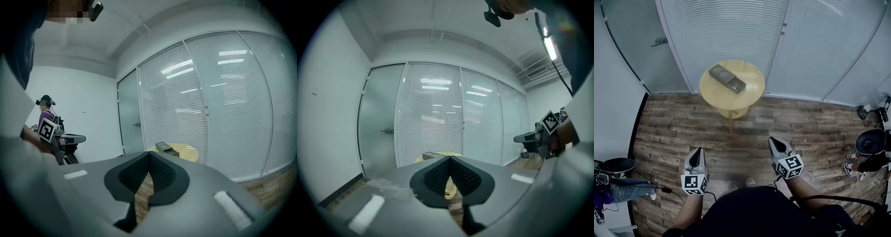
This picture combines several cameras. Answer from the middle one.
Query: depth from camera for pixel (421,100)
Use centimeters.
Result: 108.5
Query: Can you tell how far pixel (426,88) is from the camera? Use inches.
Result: 44.1
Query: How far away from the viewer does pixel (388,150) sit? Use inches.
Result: 35.1
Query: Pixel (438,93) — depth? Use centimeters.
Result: 116.2
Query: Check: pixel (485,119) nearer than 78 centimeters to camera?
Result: no
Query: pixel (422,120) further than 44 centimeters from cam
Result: yes
